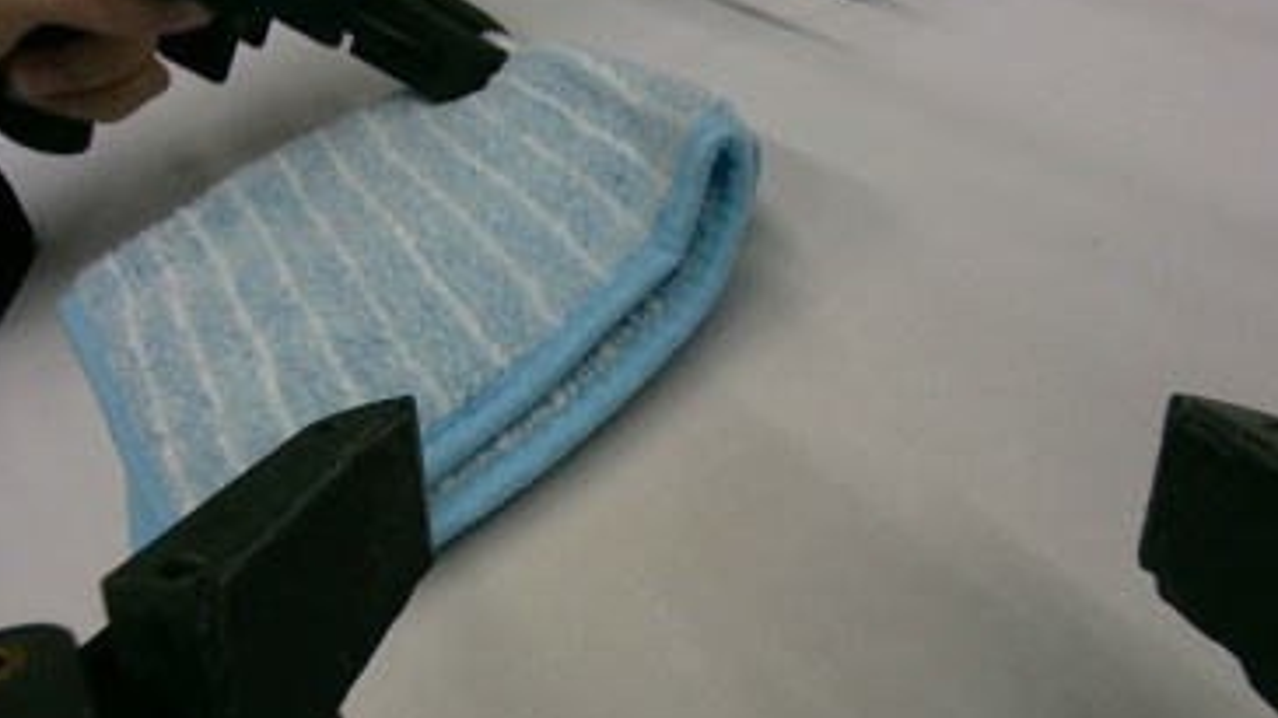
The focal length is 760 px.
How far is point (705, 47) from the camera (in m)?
0.242
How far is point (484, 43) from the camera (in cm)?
22.0
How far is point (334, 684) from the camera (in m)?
0.071
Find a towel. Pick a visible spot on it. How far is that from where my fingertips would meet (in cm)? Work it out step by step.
Where the fingertips would meet: pixel (773, 415), depth ≈ 11.2 cm
Towel: pixel (463, 257), depth ≈ 17.5 cm
Forward = object depth − fingertip depth = 17.5 − 11.2 = 6.3 cm
Right of the fingertips ≈ -6.6 cm
Down from the fingertips ≈ -3.3 cm
Straight-line distance = √(forward² + right² + down²) = √(6.3² + (-6.6)² + (-3.3)²) = 9.7 cm
